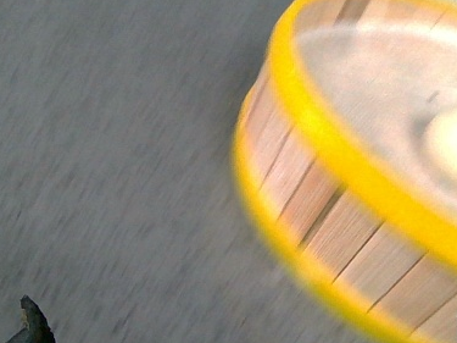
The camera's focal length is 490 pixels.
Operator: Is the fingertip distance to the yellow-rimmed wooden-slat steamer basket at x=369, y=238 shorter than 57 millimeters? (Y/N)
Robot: N.
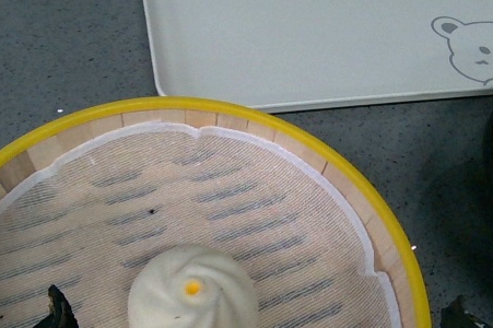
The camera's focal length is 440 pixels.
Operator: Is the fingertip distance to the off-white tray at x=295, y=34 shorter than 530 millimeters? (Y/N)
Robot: Y.
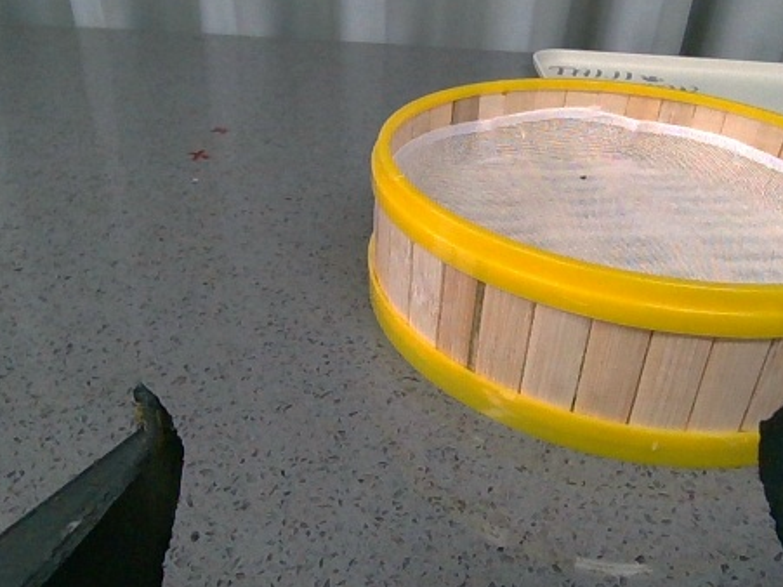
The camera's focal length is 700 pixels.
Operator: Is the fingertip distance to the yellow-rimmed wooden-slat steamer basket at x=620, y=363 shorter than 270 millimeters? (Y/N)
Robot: Y.
